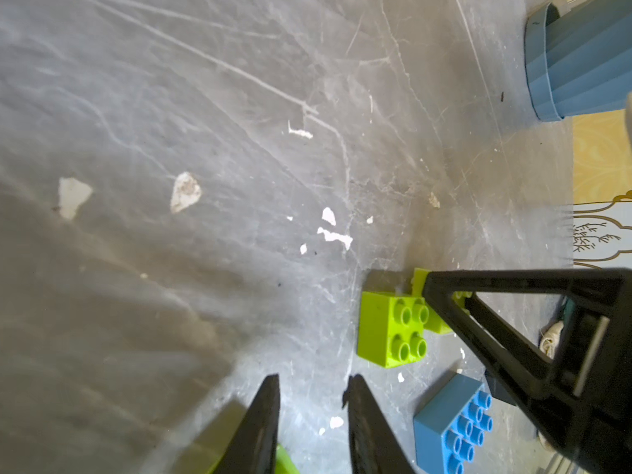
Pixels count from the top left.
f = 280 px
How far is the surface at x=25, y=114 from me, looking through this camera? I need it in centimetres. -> 6.9
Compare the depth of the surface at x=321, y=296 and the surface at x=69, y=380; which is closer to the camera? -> surface at x=69, y=380
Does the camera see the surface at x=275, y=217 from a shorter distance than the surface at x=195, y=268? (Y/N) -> N
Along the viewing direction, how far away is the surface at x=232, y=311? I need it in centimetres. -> 10.4
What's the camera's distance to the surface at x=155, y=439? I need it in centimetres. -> 8.8
